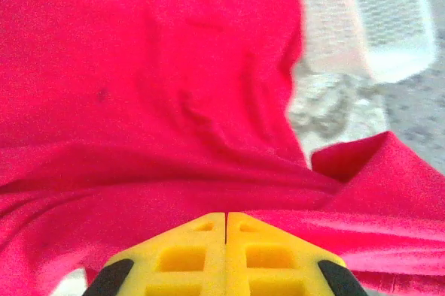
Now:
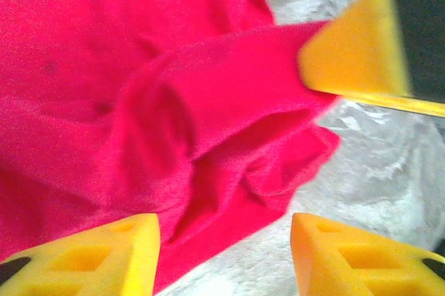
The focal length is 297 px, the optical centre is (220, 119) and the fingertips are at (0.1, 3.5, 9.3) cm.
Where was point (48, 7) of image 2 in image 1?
[114, 42]
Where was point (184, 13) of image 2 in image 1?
[219, 68]
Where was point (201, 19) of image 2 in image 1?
[231, 76]
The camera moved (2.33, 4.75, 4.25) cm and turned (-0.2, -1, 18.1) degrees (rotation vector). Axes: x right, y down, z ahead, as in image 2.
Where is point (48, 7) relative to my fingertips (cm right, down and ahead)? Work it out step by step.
In image 1: (114, 42)
Lens distortion: small
Without the rotation = (114, 42) rotated by (0.2, 1, -18.1) degrees = (101, 77)
Parallax in y = 77 - 7 = 70 px
Pixels from centre = 77 - 119 = -42 px
Depth = (focal length * move down - pixels from centre * move ahead) / parallax = (297 * 4.75 - (-42) * 4.25) / 70 = (1410.75 - (-178.5)) / 70 = 1589.25 / 70 = 22.7 cm
Right of the camera ~ -13.4 cm
Down from the camera ~ -8.7 cm
Offset = (right, down, depth) - fingertips = (-13.4, -8.7, 22.7) - (0.1, 3.5, 9.3) = (-13.5, -12.2, 13.4) cm
Is that point where the fingertips would close? no
